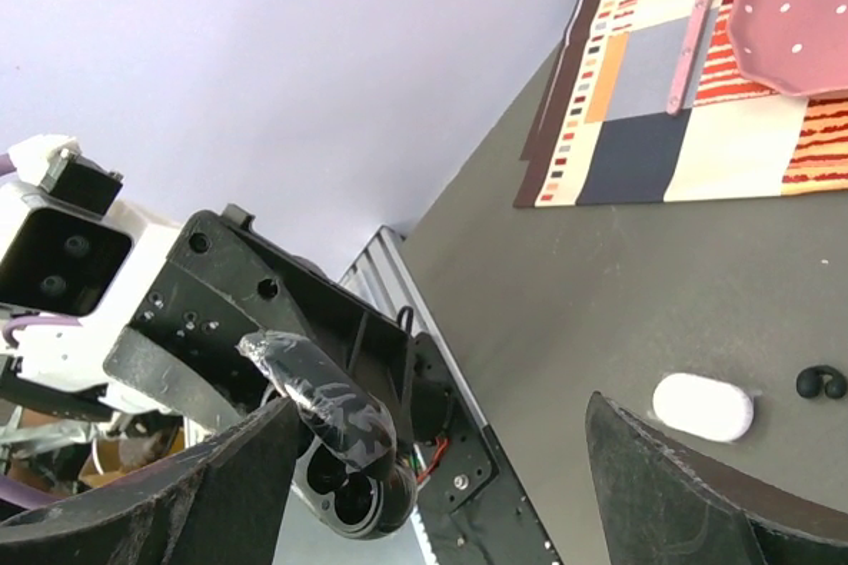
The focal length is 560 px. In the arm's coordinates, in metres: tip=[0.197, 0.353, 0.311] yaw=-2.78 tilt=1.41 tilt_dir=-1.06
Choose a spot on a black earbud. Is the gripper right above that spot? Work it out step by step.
Black earbud: at (808, 384)
Going straight down, the gripper lands at: (774, 528)
Offset right in the image: about 0.043 m
Offset up in the image: about 0.079 m
Image right, in the arm's axes = (cos(yaw), sin(yaw)) = (cos(-2.78), sin(-2.78)) = (-0.935, -0.354)
Image up, in the arm's axes = (-sin(yaw), cos(yaw)) = (0.354, -0.935)
Move = offset right * image right + offset up * image up = 0.043 * (-0.935, -0.354) + 0.079 * (0.354, -0.935) = (-0.012, -0.089) m
Goal = tip + move = (0.197, 0.353) + (-0.012, -0.089) = (0.185, 0.264) m
Distance to move = sqrt((-0.012)^2 + (-0.089)^2) = 0.090 m
Lined up (within 0.02 m)? 0.090 >= 0.02, so no
